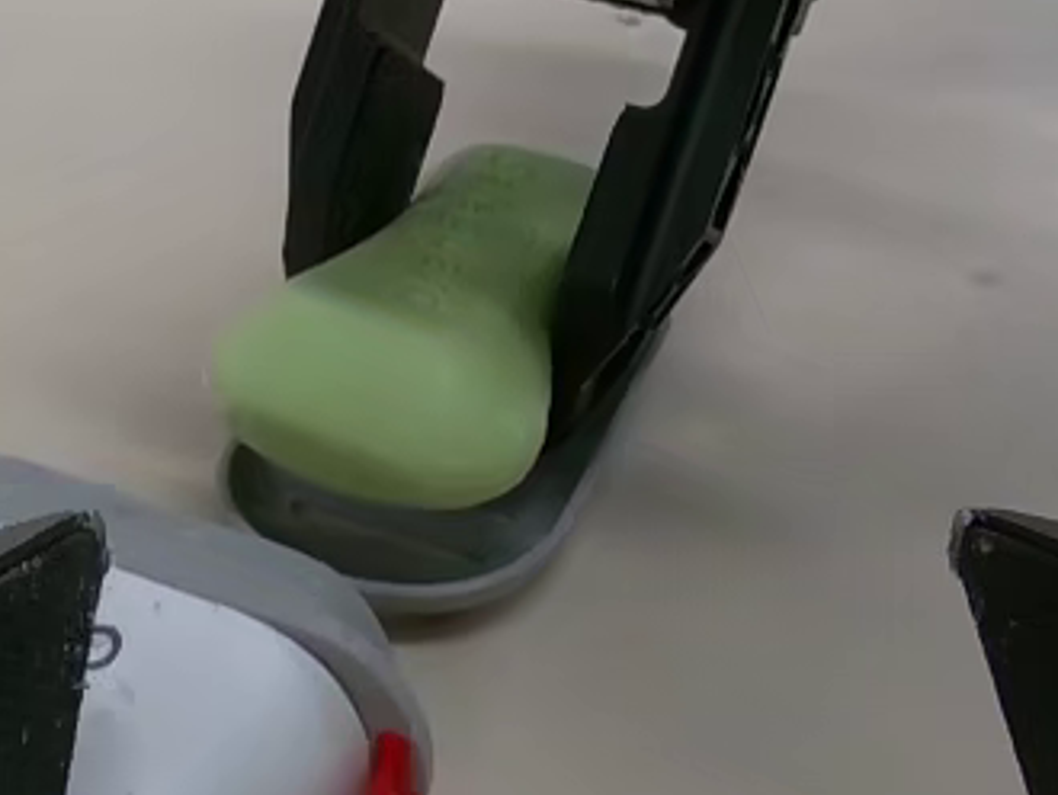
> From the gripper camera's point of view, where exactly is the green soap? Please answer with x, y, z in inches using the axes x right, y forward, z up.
(-0.2, 6.6, 0.8)
